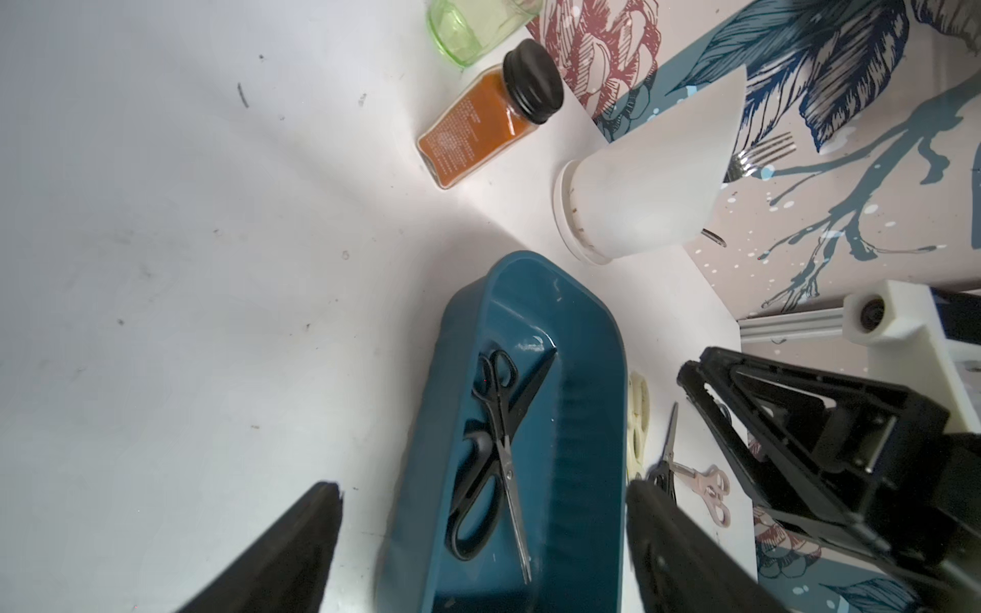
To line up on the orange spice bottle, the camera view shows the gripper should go up.
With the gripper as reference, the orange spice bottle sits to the right.
